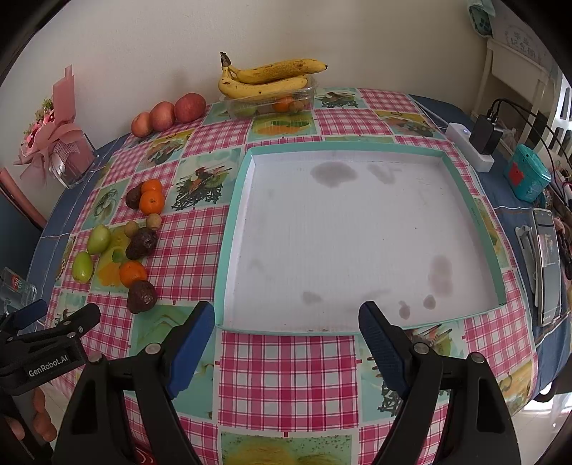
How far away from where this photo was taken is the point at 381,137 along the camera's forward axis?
0.293m

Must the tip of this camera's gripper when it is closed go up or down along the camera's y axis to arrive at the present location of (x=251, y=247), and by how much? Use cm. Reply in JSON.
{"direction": "up", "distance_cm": 3.5}

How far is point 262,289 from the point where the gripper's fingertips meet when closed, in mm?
79

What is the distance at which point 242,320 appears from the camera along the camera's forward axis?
193 millimetres

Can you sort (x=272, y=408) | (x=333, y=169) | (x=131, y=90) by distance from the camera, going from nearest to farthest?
(x=272, y=408) → (x=333, y=169) → (x=131, y=90)

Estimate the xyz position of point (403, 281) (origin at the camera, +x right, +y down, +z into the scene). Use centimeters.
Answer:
(11.5, 3.4, 18.9)

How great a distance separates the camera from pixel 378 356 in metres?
0.079

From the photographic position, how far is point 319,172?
272mm

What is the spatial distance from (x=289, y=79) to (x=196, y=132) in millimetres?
211

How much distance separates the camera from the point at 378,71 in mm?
370

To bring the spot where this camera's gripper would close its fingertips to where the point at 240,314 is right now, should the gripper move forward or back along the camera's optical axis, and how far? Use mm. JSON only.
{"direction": "forward", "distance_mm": 67}

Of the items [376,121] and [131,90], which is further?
[131,90]

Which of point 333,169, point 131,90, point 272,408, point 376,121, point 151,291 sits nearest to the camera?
point 272,408

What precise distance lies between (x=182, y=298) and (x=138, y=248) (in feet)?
0.284

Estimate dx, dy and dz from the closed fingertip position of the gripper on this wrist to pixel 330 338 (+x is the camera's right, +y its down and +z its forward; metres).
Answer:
(0.039, 0.044, 0.047)

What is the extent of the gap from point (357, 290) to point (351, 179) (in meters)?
0.143

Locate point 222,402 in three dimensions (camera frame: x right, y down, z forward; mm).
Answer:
(-55, 140, 154)

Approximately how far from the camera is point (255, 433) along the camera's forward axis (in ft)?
0.446

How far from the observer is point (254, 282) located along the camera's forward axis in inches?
8.23

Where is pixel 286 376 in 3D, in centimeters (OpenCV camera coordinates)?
(0.1, 11.1, 16.3)

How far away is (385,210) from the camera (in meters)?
0.230

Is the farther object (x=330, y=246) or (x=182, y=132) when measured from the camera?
(x=182, y=132)

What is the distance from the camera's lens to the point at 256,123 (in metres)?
0.358

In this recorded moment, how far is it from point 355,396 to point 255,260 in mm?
161

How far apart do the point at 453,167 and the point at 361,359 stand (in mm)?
273

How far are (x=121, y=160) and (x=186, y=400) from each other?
0.522 m

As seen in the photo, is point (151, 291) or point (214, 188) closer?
point (151, 291)
